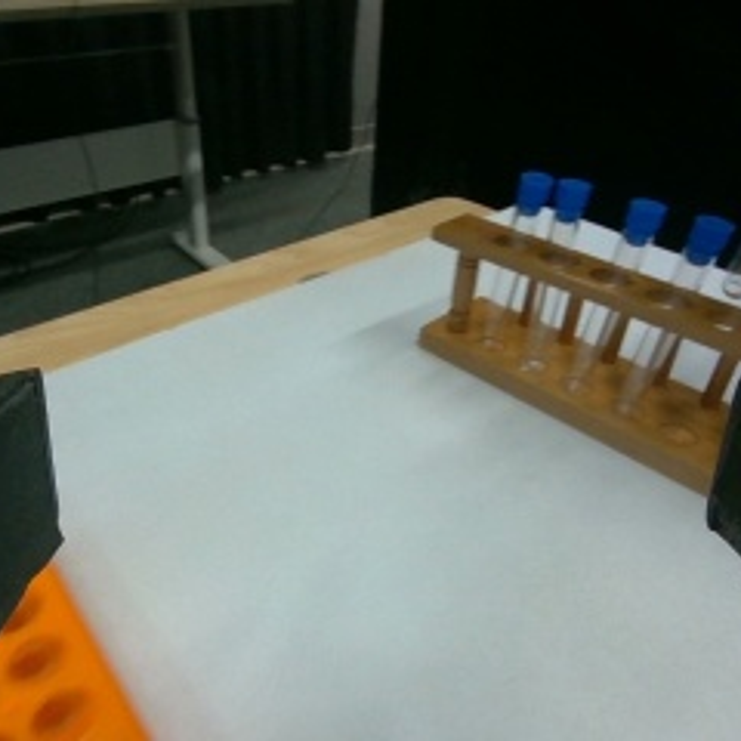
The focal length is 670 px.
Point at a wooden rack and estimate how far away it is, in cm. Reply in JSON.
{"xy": [671, 430], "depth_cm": 35.7}
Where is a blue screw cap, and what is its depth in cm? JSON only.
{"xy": [532, 183], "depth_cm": 35.2}
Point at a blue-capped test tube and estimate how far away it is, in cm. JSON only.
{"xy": [711, 230], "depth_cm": 30.2}
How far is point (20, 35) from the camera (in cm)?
173.4
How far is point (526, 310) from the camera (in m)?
0.436
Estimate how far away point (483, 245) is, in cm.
38.3
